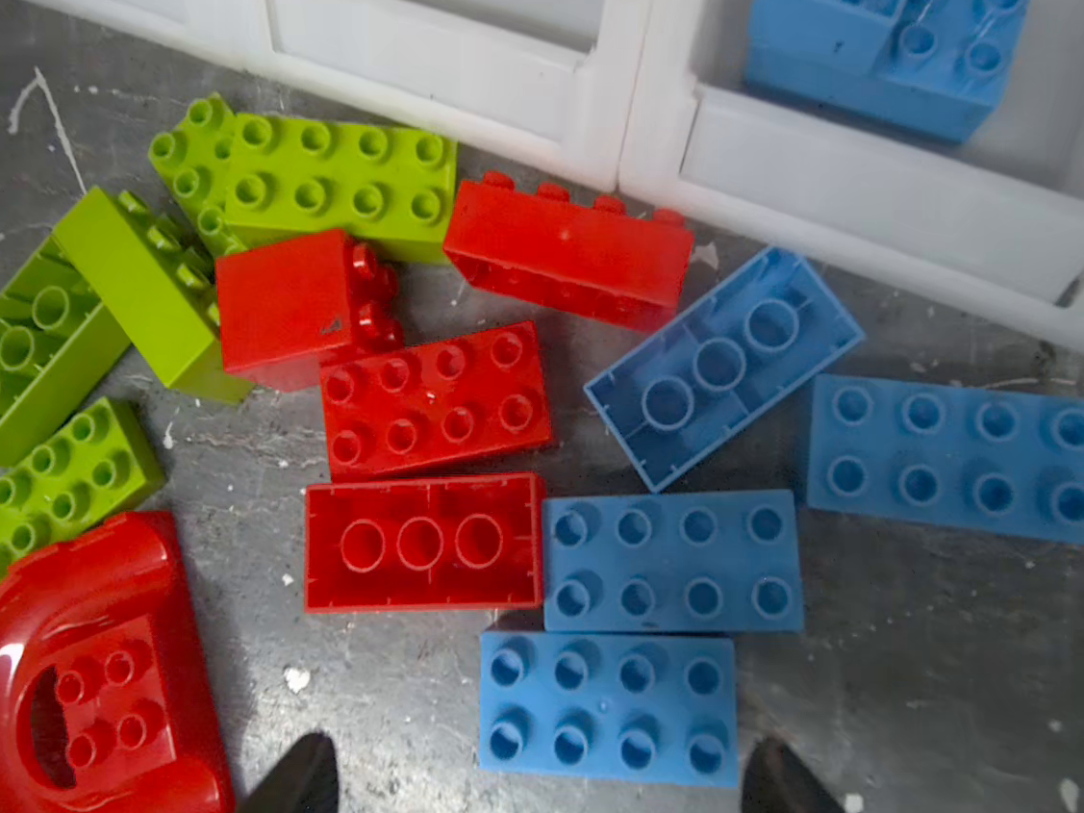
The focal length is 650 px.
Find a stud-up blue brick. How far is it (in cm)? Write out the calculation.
Location: (971, 458)
Edge pixels: (946, 525), (963, 388)
Apparent size = √((963 − 946)² + (525 − 388)²) = 138 px
Real size ≈ 3.1 cm
Distance from the camera = focal length × real size / apparent size = 650 × 3.1 / 138 = 14.6 cm
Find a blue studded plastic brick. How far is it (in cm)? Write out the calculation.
Location: (767, 330)
Edge pixels: (618, 440), (825, 285)
Apparent size = √((825 − 618)² + (440 − 285)²) = 259 px
Real size ≈ 6.4 cm
Distance from the camera = focal length × real size / apparent size = 650 × 6.4 / 259 = 16.1 cm
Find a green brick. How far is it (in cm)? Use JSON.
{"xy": [48, 342], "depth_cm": 20.3}
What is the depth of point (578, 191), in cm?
19.8
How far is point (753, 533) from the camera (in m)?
0.15
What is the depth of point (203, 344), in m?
0.18
